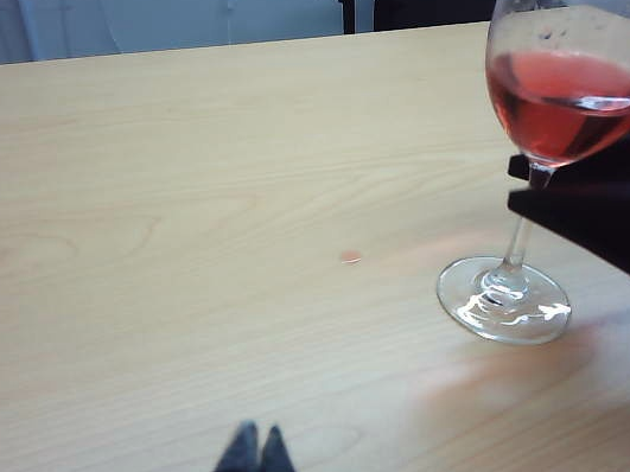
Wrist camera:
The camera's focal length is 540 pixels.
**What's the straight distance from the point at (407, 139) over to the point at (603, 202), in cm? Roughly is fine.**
Straight line: 30cm.

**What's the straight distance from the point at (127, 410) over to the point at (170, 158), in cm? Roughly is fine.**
Straight line: 25cm.

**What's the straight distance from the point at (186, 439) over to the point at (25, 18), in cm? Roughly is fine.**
Straight line: 188cm.

